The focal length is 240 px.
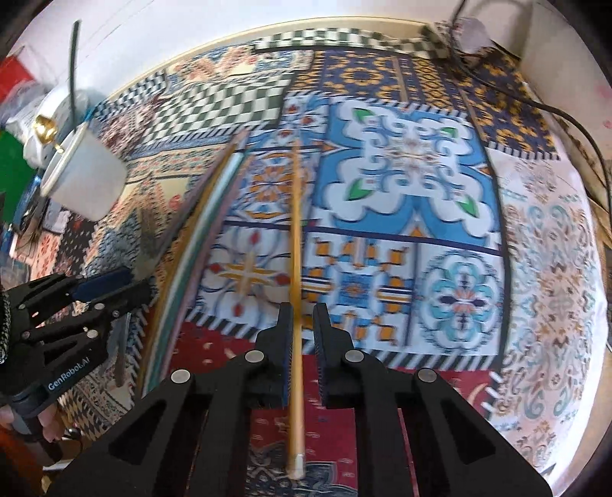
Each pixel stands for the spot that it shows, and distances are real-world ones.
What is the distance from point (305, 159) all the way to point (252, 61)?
20.8 cm

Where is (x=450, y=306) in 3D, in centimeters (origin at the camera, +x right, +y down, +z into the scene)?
(8.5, 3.0, 11.1)

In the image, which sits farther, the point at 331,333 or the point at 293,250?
the point at 293,250

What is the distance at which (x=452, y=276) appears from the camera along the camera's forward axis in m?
0.12

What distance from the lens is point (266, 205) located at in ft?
0.51

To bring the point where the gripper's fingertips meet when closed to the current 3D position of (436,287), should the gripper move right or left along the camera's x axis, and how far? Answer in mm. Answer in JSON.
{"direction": "right", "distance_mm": 76}

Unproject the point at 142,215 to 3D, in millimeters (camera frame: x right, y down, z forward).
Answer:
(-146, -35, 183)

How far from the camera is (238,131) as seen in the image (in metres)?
0.19

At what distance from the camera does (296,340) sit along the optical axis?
12.1 cm

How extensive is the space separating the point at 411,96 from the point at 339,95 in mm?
69

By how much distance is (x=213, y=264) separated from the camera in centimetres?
15.1

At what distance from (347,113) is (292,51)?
0.515 ft

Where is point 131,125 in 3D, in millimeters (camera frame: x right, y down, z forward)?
(-268, -203, 265)

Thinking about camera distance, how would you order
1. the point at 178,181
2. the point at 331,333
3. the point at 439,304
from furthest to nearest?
the point at 178,181 → the point at 439,304 → the point at 331,333

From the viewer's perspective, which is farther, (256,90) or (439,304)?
(256,90)

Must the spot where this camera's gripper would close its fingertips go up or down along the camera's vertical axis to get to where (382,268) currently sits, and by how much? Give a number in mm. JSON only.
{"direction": "up", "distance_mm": 28}

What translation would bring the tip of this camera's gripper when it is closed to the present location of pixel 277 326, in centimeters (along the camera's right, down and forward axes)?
(-1.0, -0.6, -3.4)

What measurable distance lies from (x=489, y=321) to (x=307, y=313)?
0.365 feet

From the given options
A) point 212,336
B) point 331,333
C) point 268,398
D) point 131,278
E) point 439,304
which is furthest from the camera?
point 131,278

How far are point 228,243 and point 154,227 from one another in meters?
0.08

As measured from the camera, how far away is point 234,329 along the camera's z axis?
13.5 centimetres

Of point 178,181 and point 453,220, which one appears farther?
point 178,181

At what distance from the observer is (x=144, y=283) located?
0.15 m

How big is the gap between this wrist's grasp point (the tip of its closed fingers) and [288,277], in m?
0.03

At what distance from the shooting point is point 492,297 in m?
0.10

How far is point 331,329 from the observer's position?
9.3 centimetres

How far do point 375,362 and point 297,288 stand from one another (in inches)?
2.61
